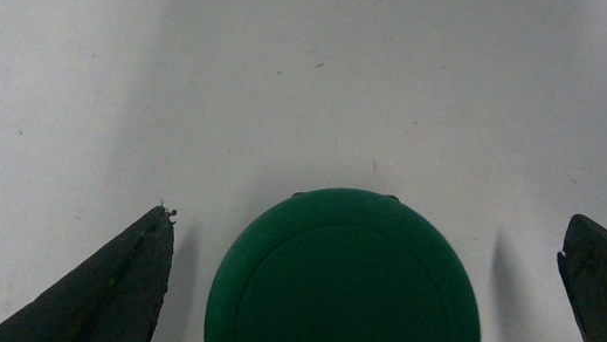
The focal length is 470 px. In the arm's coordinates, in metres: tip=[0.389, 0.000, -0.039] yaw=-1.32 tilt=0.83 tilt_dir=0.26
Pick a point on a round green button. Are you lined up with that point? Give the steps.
Round green button: pixel (342, 291)
Going straight down, the gripper lands at: (363, 224)
Gap right in the picture ≈ -0.005 m
Gap up in the picture ≈ -0.013 m
Picture right, in the arm's axes = (cos(yaw), sin(yaw)) = (cos(-1.32), sin(-1.32)) = (0.248, -0.969)
Picture up, in the arm's axes = (-sin(yaw), cos(yaw)) = (0.969, 0.248)
Move = gap right * picture right + gap up * picture up = -0.005 * (0.248, -0.969) + (-0.013) * (0.969, 0.248) = (-0.014, 0.002) m
Target = tip + move = (0.389, 0.000) + (-0.014, 0.002) = (0.375, 0.002) m
Length of the move = sqrt((-0.014)^2 + 0.002^2) = 0.014 m
Lined up (within 0.02 m)? 0.014 < 0.02, so yes
